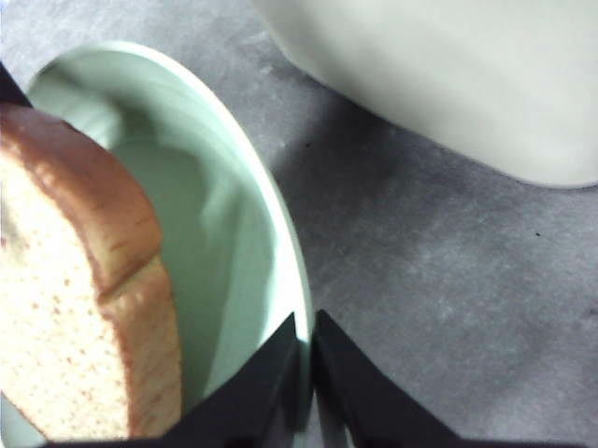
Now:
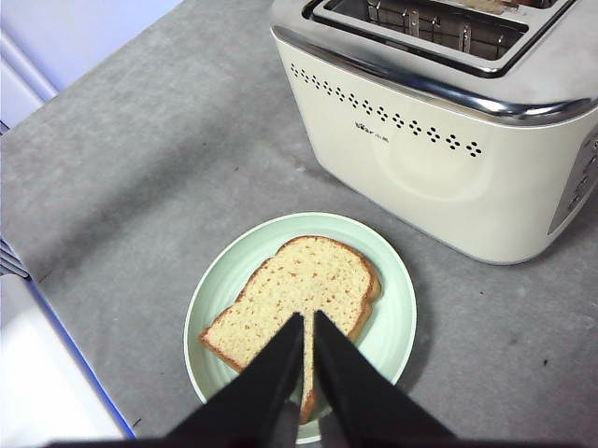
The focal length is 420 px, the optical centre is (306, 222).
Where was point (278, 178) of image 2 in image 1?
[240, 88]
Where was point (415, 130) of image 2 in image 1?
out of view
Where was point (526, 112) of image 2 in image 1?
out of view
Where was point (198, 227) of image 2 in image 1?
hidden
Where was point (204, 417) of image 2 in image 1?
on the gripper
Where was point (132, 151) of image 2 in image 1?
hidden
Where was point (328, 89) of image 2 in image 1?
out of view
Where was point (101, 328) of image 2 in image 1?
hidden
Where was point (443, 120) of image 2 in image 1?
out of view
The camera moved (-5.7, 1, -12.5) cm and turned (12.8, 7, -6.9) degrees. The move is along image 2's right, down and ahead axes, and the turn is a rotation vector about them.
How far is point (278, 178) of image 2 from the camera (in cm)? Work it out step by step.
Match in image 1: (240, 88)
Lens distortion: small
Without the rotation = (240, 88) rotated by (-12.8, -7, 6.9) degrees = (201, 174)
Disparity in x = 201 - 278 = -77 px
Pixels from centre = 201 - 306 = -105 px
Depth = (focal length * move right - pixels from centre * move ahead) / disparity = (420 * (-5.7) - (-105) * (-12.5)) / (-77) = (-2394 - 1312.5) / (-77) = -3706.5 / (-77) = 48.1 cm
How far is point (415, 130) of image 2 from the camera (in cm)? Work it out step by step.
Match in image 1: out of view, so can't triangulate
Depth: about 27.3 cm
